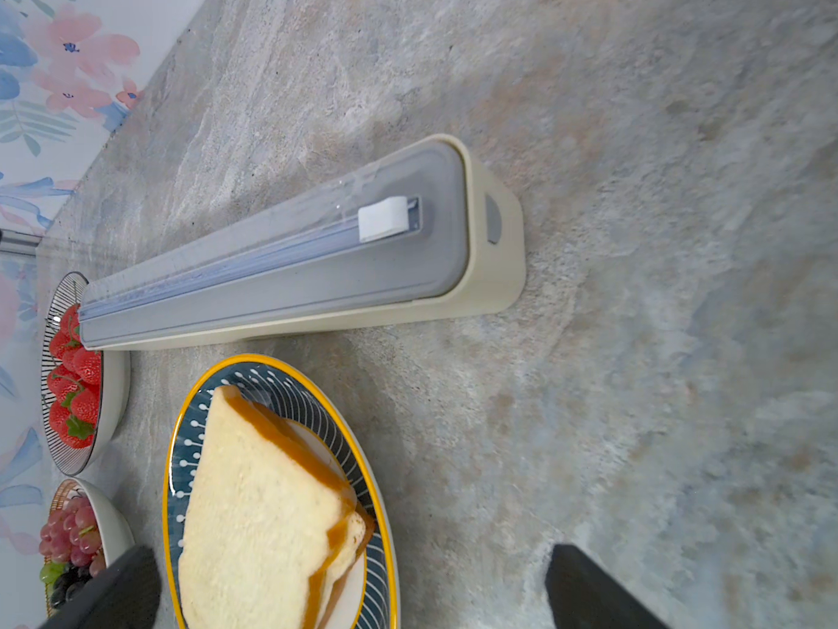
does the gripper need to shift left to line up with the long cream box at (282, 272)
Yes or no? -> yes
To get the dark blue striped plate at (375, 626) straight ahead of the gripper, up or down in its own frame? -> down
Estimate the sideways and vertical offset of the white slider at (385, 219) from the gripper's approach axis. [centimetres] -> 0.7 right and 5.7 up
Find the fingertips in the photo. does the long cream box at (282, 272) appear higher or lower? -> higher
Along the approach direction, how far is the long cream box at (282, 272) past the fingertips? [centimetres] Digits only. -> 12.0
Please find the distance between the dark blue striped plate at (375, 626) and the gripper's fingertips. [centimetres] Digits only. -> 12.4
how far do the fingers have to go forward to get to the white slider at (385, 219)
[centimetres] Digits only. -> 8.2
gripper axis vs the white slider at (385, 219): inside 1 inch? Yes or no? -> no
